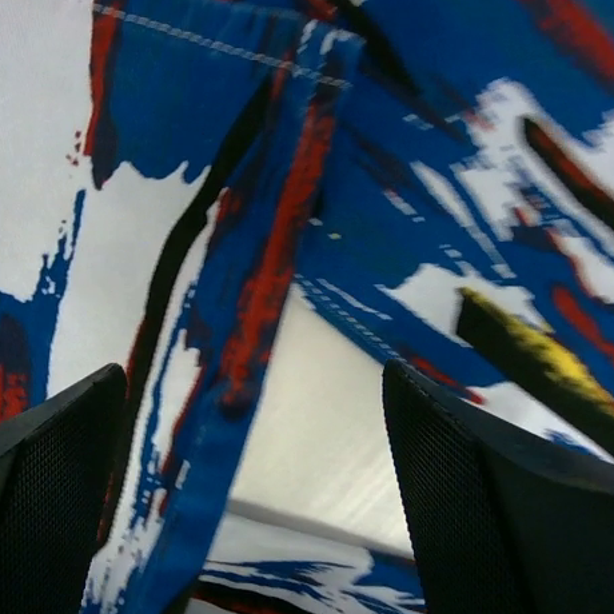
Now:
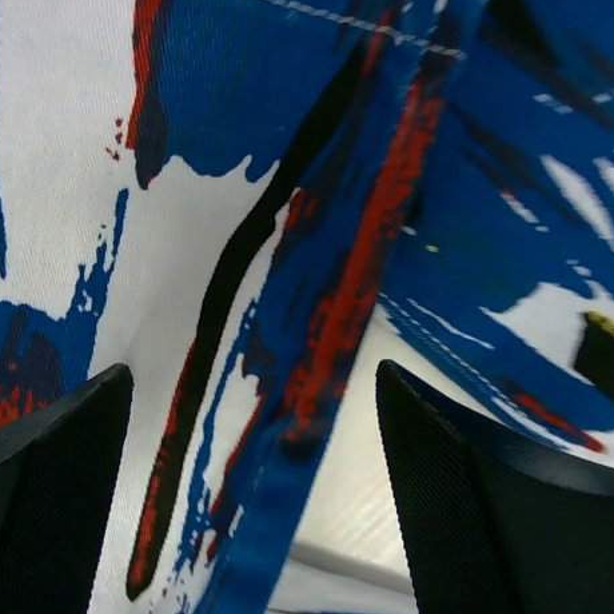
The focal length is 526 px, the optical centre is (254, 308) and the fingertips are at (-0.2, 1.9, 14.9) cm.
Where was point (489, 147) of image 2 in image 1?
[372, 155]
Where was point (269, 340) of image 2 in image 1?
[206, 316]
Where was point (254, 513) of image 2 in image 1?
[198, 467]
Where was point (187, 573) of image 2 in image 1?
[141, 530]
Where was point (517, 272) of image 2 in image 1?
[403, 255]
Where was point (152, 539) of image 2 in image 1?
[109, 500]
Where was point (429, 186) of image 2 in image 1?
[328, 185]
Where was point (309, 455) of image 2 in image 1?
[242, 414]
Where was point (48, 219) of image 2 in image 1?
[17, 215]
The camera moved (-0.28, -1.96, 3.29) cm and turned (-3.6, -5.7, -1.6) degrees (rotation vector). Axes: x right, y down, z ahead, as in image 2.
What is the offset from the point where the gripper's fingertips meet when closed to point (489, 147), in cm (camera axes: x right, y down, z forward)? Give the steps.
In image 1: (372, 155)
Lens distortion: small
With the camera's turn undone = (372, 155) rotated by (3.6, 5.7, 1.6) degrees = (437, 118)
Disparity in x = 437 - 489 = -52 px
Pixels from centre = 437 - 254 = 183 px
Depth = (focal length × move right - pixels from centre × move ahead) / disparity = (526 × (-0.28) - 183 × 3.29) / (-52) = (-147.28 - 602.07) / (-52) = -749.35 / (-52) = 14.4 cm
Right of the camera = (x - centre x) × depth / focal length = (489 - 254) × 14.4 / 526 = 6.4 cm
Down from the camera = (y - centre y) × depth / focal length = (147 - 308) × 14.4 / 526 = -4.4 cm
Offset = (right, down, depth) - fingertips = (6.4, -4.4, 14.4) - (-0.2, 1.9, 14.9) = (6.6, -6.3, -0.5) cm
Between the fingers? no
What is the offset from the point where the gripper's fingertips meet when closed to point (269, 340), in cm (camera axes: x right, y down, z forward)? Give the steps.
In image 1: (206, 316)
Lens distortion: small
With the camera's turn undone = (206, 316) rotated by (3.6, 5.7, 1.6) degrees = (259, 282)
Disparity in y = 282 - 340 = -58 px
Pixels from centre = 282 - 308 = -26 px
Depth = (focal length × move down - pixels from centre × move ahead) / disparity = (526 × (-1.96) - (-26) × 3.29) / (-58) = (-1030.96 - (-85.54)) / (-58) = -945.42 / (-58) = 16.3 cm
Right of the camera = (x - centre x) × depth / focal length = (269 - 254) × 16.3 / 526 = 0.5 cm
Down from the camera = (y - centre y) × depth / focal length = (340 - 308) × 16.3 / 526 = 1.0 cm
Offset = (right, down, depth) - fingertips = (0.5, 1.0, 16.3) - (-0.2, 1.9, 14.9) = (0.7, -0.9, 1.4) cm
Between the fingers? no
